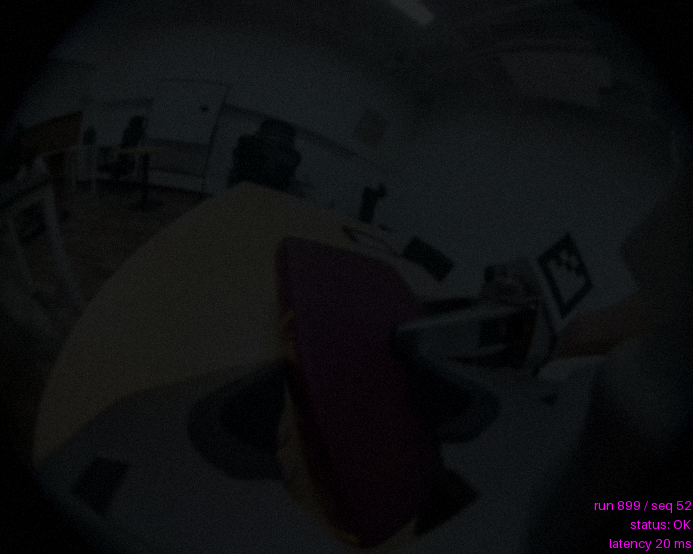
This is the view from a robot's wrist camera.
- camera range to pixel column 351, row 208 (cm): 281.7
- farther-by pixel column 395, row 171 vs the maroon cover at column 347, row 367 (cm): 230.6
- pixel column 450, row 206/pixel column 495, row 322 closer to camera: pixel column 495, row 322
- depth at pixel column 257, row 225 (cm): 31.7
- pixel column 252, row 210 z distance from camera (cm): 37.5
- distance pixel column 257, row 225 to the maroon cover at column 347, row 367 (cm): 34.1
